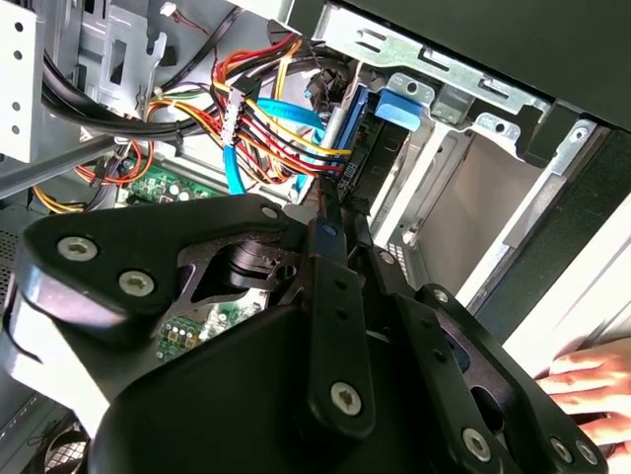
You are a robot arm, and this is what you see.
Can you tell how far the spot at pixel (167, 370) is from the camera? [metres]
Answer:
That's 0.063 metres.
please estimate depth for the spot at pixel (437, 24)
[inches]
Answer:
Approximately 4.7 inches.
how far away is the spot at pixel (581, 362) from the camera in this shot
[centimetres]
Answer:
Looks like 35.9 centimetres.
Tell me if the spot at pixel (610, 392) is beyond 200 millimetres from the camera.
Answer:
yes
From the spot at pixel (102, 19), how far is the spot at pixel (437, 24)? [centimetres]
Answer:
26.9 centimetres
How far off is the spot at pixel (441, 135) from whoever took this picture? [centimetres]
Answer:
Looks like 15.2 centimetres.
